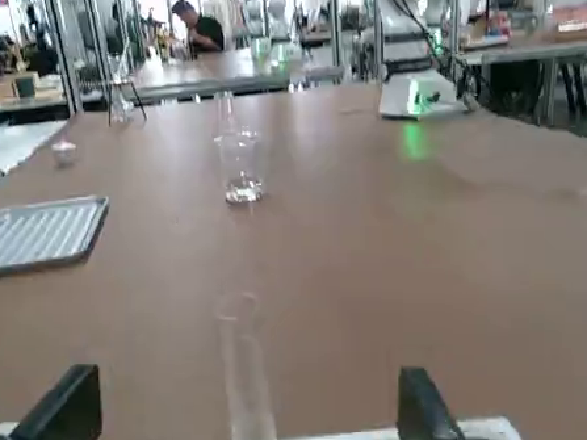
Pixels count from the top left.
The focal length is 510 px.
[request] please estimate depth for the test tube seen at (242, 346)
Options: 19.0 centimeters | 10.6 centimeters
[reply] 19.0 centimeters
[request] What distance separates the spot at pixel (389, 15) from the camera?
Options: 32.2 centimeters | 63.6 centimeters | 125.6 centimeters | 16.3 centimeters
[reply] 125.6 centimeters
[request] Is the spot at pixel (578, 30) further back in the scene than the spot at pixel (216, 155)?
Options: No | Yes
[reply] Yes
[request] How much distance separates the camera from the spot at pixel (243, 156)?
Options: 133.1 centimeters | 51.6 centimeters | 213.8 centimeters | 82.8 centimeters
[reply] 82.8 centimeters
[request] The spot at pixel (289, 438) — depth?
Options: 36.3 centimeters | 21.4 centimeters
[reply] 36.3 centimeters
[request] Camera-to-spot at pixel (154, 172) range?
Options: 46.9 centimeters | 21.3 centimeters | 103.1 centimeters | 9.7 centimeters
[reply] 103.1 centimeters
